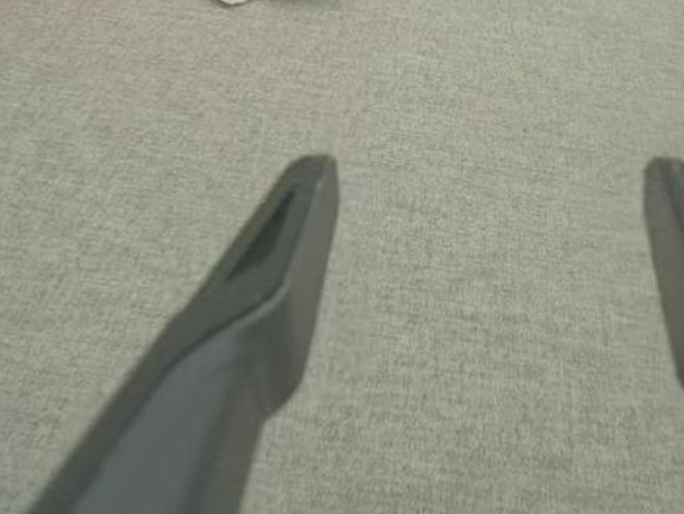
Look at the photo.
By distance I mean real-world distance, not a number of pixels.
[INFO] distance point x=52, y=196 to point x=534, y=63: 7.0 inches
[INFO] point x=52, y=196 depth: 9.2 inches
[INFO] estimated 3D distance, point x=104, y=369 to point x=597, y=463: 4.8 inches
[INFO] greater camera distance (point x=238, y=91, point x=597, y=463): Point x=238, y=91
[INFO] 3D distance between point x=166, y=179 and point x=471, y=502: 5.0 inches
[INFO] camera depth of point x=471, y=502: 7.1 inches
[INFO] depth to point x=534, y=63: 11.5 inches
